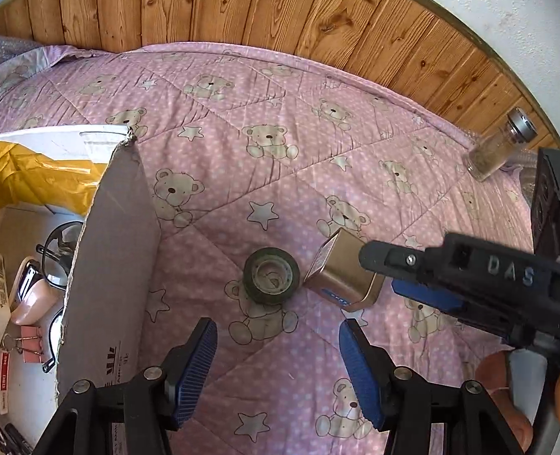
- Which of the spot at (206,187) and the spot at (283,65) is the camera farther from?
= spot at (283,65)
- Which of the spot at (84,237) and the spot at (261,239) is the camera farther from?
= spot at (261,239)
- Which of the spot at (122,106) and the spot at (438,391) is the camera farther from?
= spot at (122,106)
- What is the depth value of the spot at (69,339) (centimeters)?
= 6.1
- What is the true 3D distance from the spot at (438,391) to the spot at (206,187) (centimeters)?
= 23.5
